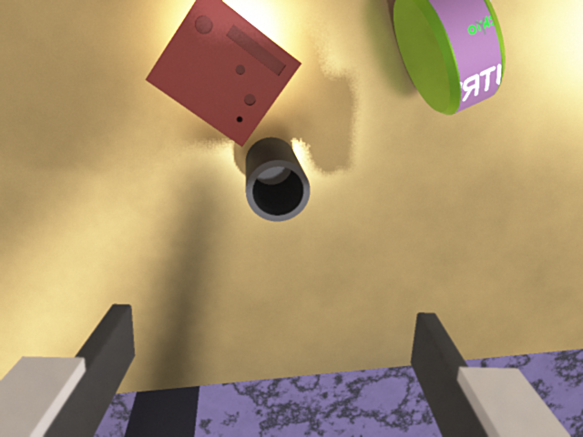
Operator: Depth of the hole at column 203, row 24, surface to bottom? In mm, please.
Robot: 4
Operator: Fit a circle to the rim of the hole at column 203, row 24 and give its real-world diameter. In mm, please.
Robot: 11
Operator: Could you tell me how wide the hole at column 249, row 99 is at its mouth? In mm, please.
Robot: 8
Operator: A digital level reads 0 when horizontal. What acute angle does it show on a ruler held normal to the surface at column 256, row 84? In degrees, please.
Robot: 90
